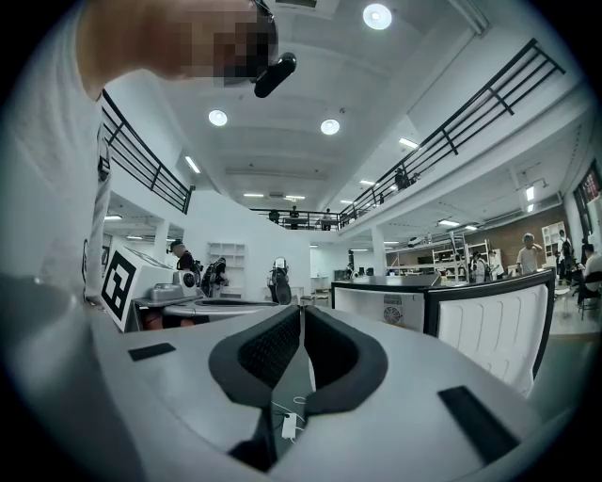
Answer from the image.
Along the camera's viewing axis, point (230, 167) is 521cm out.
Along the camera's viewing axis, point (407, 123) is 253cm out.
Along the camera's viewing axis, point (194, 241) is 374cm out.
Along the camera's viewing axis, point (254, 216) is 445cm out.
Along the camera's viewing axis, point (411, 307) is 50cm out.
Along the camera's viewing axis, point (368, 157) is 415cm out.
